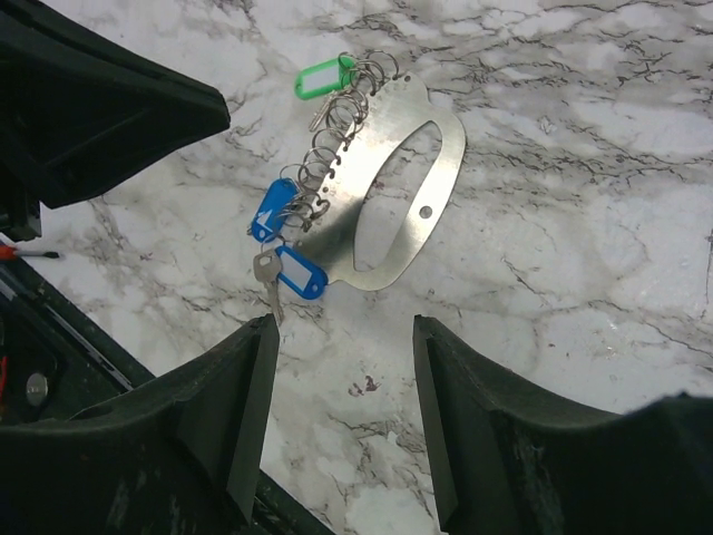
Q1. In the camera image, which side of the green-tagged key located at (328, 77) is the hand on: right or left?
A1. right

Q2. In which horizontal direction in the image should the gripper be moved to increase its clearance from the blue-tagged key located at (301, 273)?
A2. right

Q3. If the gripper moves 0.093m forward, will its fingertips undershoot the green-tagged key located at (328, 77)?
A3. yes

